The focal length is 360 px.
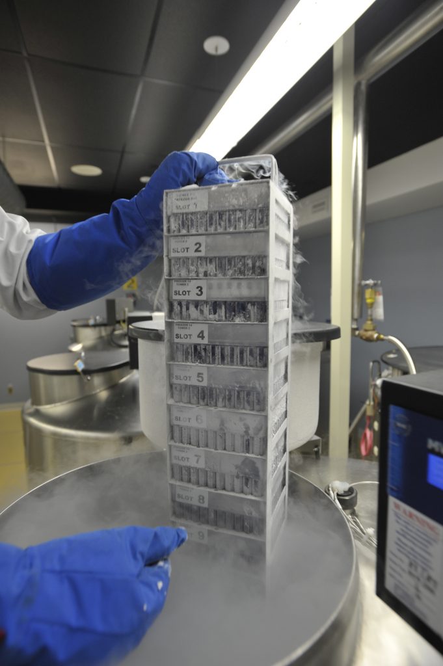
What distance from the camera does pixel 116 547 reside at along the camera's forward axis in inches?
15.5

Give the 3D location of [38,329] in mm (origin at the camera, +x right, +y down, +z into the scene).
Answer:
(-2365, -46, 4582)

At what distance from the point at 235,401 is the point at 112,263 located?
18.1 inches

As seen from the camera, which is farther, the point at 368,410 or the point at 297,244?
the point at 368,410

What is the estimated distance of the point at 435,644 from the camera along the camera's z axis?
1.07ft

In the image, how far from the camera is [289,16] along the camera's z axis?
1.06 meters

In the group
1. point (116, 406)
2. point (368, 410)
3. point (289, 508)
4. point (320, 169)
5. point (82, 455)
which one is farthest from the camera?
point (320, 169)

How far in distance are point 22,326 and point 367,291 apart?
14.5 feet

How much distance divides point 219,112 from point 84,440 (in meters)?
1.56

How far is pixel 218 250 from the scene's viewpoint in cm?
46

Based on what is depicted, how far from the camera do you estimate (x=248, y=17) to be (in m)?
1.44

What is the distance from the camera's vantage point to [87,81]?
6.02 feet

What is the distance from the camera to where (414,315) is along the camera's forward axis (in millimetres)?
1562

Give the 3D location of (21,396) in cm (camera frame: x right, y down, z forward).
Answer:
(-254, 81, 452)

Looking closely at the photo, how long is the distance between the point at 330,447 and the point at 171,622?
1.06m

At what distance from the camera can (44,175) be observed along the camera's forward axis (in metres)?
3.36

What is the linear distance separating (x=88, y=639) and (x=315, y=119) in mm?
1885

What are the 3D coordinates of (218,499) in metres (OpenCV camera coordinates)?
(0.00, 0.23, 0.49)

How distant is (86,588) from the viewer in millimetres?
364

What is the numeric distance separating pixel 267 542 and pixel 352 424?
1.24m

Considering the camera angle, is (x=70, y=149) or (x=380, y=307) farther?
(x=70, y=149)

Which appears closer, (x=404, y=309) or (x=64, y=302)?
(x=64, y=302)

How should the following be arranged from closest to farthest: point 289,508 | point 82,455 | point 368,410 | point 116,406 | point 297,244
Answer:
point 289,508, point 297,244, point 368,410, point 82,455, point 116,406
